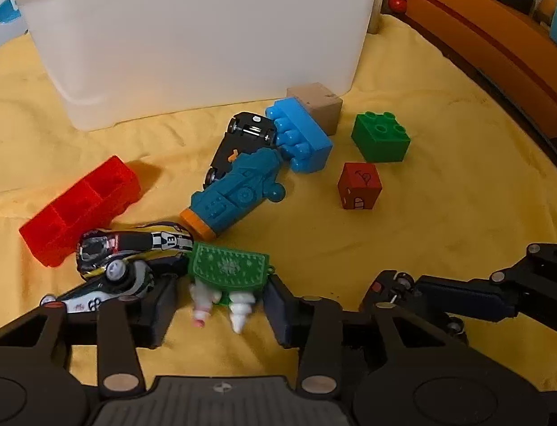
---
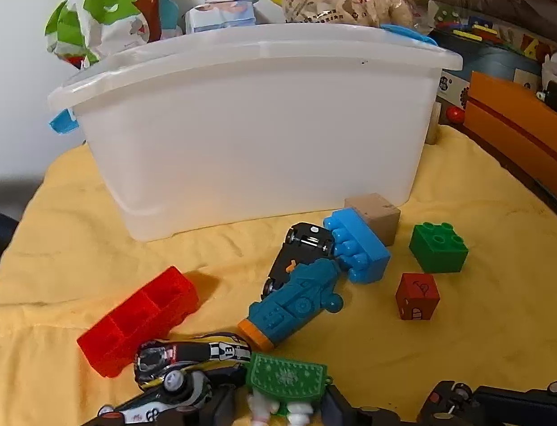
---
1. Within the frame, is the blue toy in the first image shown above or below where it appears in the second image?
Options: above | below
above
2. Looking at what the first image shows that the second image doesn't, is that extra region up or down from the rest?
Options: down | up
down
